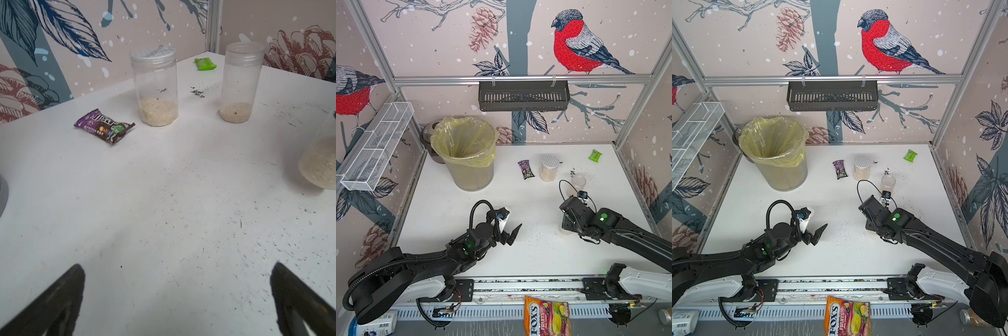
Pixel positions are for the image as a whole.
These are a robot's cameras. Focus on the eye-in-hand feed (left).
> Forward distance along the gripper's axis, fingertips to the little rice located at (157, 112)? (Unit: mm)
The little rice located at (157, 112): 310 mm.
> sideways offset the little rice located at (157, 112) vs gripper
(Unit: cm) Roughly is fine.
For the little rice located at (157, 112): 3 cm left.
